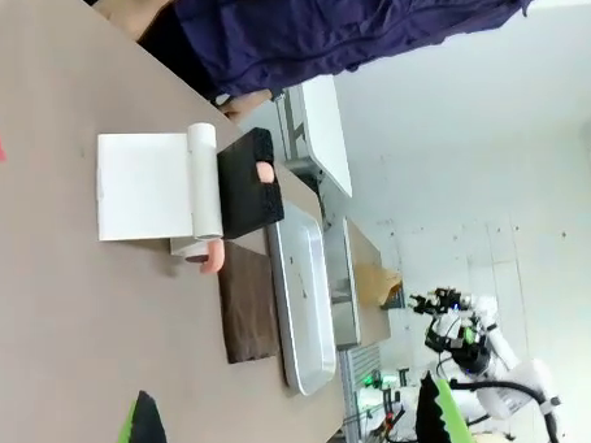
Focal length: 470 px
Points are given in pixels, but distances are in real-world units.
[INFO] Distance (the spot at (448, 29), the spot at (581, 363)): 3.35 m.
[INFO] 3D distance between the spot at (253, 5) and the spot at (29, 429): 0.59 m.
[INFO] nearer item, the spot at (29, 429) vs the spot at (581, 363): The spot at (29, 429).
